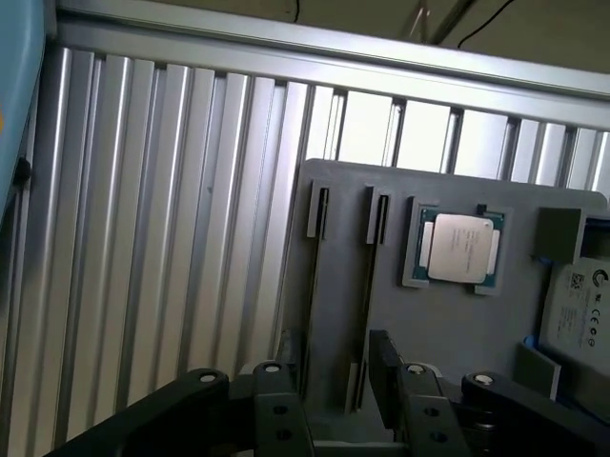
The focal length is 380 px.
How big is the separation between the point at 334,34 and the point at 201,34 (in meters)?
0.088

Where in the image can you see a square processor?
(460, 246)

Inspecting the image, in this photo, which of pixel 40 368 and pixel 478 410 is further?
pixel 40 368

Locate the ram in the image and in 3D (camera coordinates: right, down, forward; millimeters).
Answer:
(369, 276), at (43, 29, 246)

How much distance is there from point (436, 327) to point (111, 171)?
0.244m

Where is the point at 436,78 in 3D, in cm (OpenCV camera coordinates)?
(9.0, -10.5, 25.4)

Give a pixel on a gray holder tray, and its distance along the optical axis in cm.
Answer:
(458,334), 25.3 cm

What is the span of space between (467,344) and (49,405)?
0.294 m

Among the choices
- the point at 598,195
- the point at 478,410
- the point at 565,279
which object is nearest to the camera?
the point at 478,410

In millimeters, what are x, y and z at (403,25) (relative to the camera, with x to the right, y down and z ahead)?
(288, -603, 1078)

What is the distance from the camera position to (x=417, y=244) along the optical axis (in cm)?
23.8

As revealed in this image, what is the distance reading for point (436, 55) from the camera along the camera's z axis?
24.8cm

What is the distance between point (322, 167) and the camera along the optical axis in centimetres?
24.7

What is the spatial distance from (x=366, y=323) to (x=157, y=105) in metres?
0.202

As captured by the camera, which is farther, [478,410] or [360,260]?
[360,260]

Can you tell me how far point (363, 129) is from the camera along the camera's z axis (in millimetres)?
252

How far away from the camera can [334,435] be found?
25.6 centimetres

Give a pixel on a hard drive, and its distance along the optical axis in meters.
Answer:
(581, 309), 0.215 meters

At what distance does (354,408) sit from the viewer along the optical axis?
0.770 feet

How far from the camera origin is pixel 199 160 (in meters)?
0.254

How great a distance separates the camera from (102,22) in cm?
24.5
